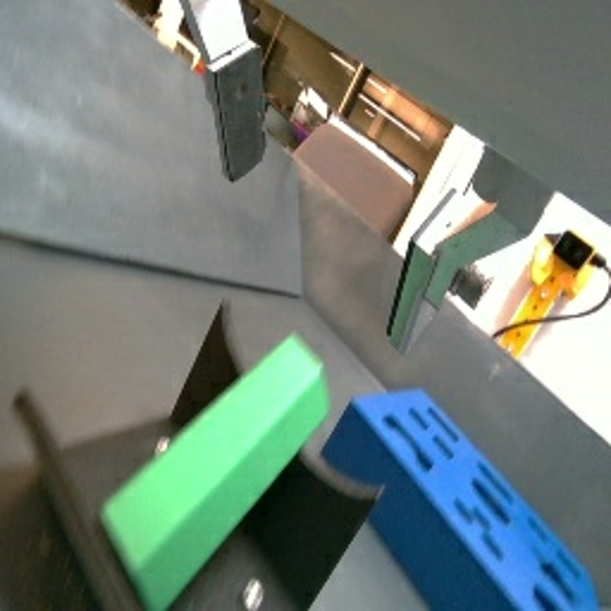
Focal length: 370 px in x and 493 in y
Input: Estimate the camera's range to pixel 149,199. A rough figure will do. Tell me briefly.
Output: Pixel 149,199 sits 15 inches from the camera.
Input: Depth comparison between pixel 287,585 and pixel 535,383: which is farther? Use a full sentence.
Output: In this photo, of pixel 287,585 and pixel 535,383, the more distant one is pixel 535,383.
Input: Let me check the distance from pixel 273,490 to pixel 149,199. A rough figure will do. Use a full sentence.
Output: Measured point to point, pixel 273,490 and pixel 149,199 are 11 inches apart.
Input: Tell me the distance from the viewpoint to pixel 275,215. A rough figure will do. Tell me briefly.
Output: The depth of pixel 275,215 is 24 inches.
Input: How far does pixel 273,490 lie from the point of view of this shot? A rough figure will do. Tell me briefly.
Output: The distance between the lens and pixel 273,490 is 8 inches.
